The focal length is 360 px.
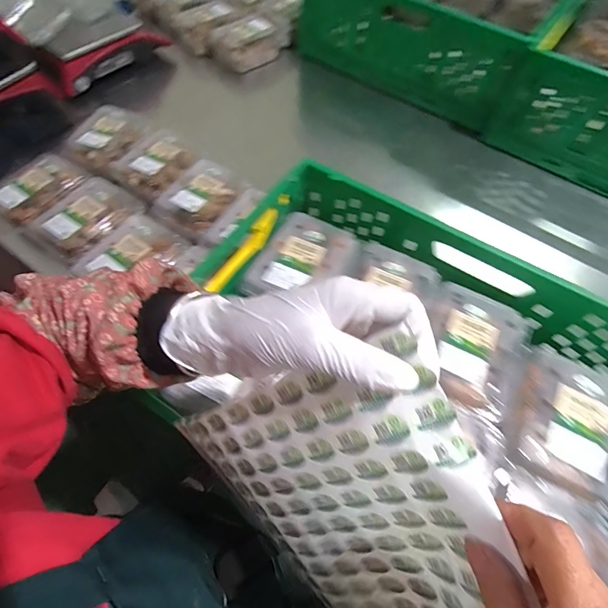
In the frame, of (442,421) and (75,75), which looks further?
(75,75)

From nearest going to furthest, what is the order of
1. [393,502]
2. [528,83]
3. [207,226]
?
1. [393,502]
2. [207,226]
3. [528,83]

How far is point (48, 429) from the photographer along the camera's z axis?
27.3 cm

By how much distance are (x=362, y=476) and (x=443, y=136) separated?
0.942m

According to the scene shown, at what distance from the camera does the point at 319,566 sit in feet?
0.959

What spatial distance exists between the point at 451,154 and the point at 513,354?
669 millimetres

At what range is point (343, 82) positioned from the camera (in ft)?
3.480

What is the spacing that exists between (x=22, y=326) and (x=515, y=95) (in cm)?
96.7

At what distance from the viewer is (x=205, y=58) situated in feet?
3.383

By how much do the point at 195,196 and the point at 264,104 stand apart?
565 mm

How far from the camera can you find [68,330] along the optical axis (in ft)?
0.912

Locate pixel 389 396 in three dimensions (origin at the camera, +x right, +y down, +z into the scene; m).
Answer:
(0.049, 0.053, 0.207)

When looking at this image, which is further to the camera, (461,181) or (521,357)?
(461,181)

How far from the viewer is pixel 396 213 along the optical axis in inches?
20.41

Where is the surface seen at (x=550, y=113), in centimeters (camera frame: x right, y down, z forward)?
(52.9, -40.9, 76.9)

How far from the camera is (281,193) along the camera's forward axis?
0.518 meters

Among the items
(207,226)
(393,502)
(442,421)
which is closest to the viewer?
(442,421)

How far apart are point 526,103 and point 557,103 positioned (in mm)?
57

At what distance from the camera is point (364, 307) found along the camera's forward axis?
20.6 cm

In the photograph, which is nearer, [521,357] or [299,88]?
[521,357]

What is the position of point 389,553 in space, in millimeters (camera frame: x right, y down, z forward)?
(60, 175, 251)

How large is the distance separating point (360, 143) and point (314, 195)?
64.9 cm

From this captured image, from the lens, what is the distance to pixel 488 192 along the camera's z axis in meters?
0.870
